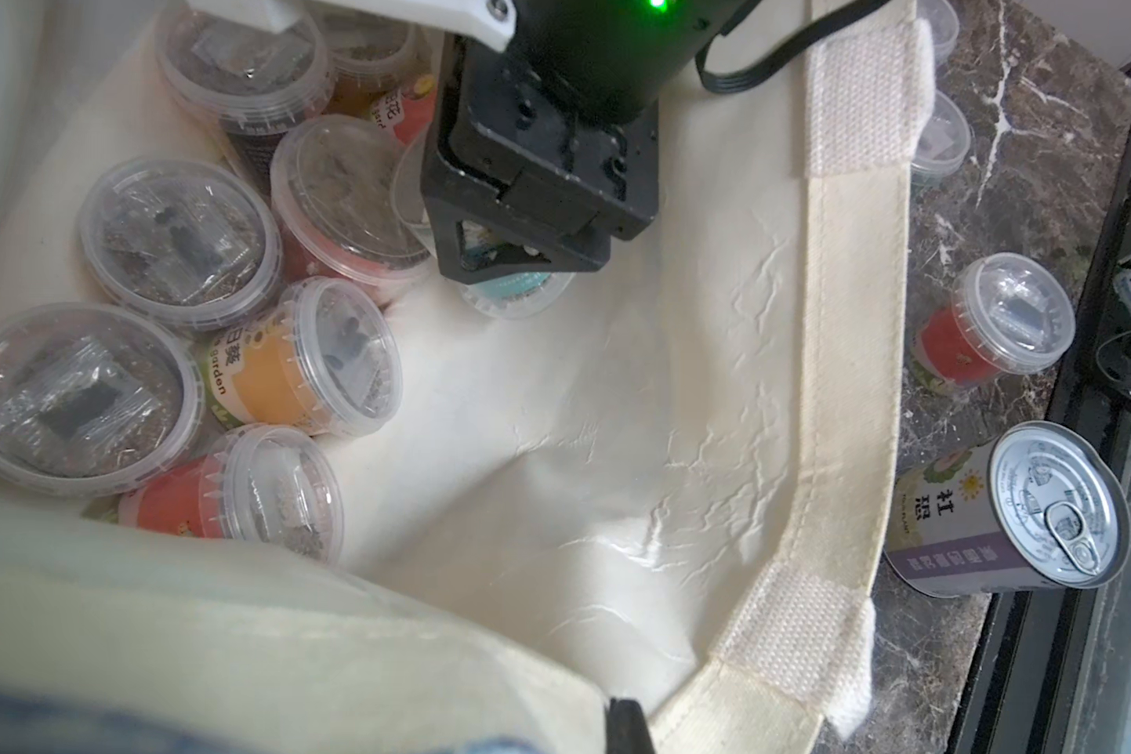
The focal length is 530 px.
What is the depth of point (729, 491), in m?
0.179
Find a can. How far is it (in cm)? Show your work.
Position in the image: (1005, 518)
Edges: (1000, 436), (1010, 590)
Apparent size = √((1010 - 1000)² + (590 - 436)²) = 154 px
Physical size ≈ 7.0 cm
Distance = focal length × physical size / apparent size = 530 × 7.0 / 154 = 24.1 cm
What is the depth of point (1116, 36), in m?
0.540
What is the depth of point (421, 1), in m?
0.126
